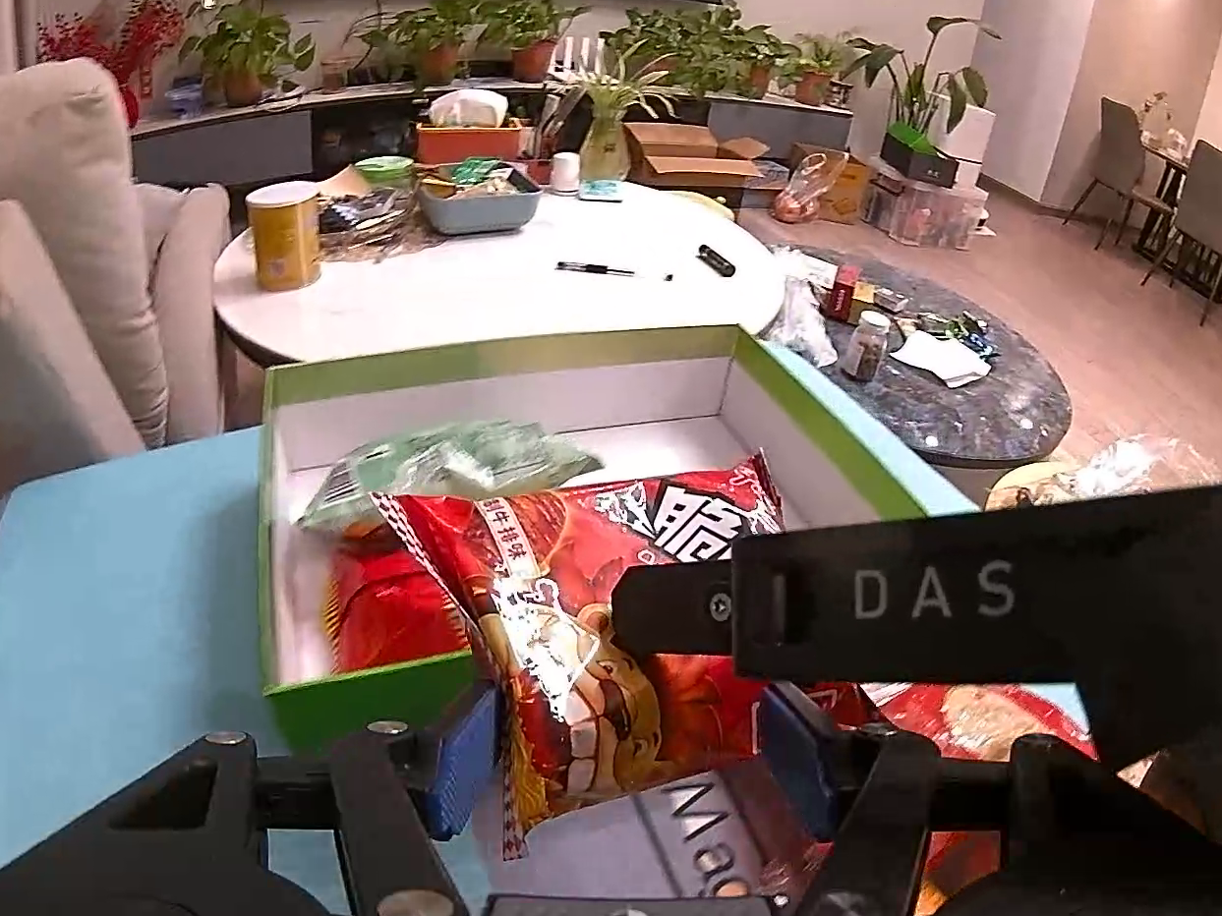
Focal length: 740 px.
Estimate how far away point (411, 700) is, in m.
0.223
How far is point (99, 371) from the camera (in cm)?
41.0
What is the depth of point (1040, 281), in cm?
260.9
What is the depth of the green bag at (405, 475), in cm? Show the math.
Actual span ≈ 11.3 cm
Edges: (314, 495), (571, 441)
Span in the image = sqrt((571 - 314)^2 + (495 - 441)^2) = 263 px
Depth = focal length * actual span / span in the image = 740 * 11.3 / 263 = 31.8 cm
